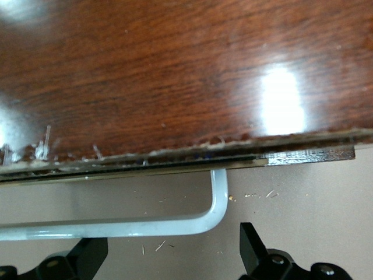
Q: Which is nearer to the camera, would you say: the white bar handle located at (145, 227) or the spot at (280, 218)?
A: The white bar handle located at (145, 227)
Q: Of the spot at (114, 105) and the spot at (4, 192), which has the smaller depth?
A: The spot at (114, 105)
Q: Please identify which of the spot at (43, 14) and the spot at (348, 237) is nearest the camera.
A: The spot at (43, 14)
Q: Would the spot at (156, 151) be more than 0.14 meters from the camera in this shot?
A: No
Q: What depth would a depth sensor at the camera report for the spot at (83, 142)? Report lengths in m.
A: 0.07 meters
Q: From the white bar handle located at (145, 227), how far is the spot at (280, 218)? Report lengths in m.
A: 0.18 meters
